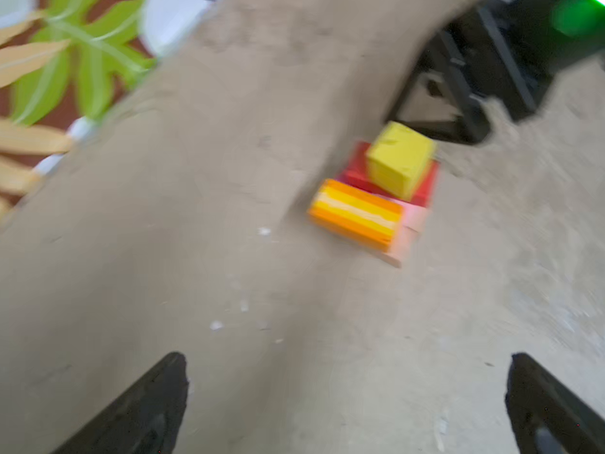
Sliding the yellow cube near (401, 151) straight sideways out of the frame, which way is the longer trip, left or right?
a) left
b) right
a)
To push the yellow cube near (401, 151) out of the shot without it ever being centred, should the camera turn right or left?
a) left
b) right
a)
